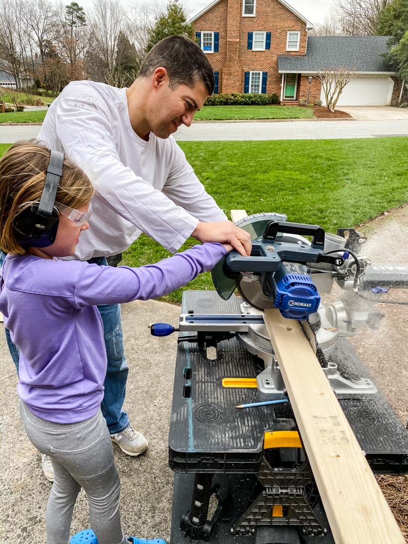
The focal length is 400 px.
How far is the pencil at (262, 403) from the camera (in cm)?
148.3
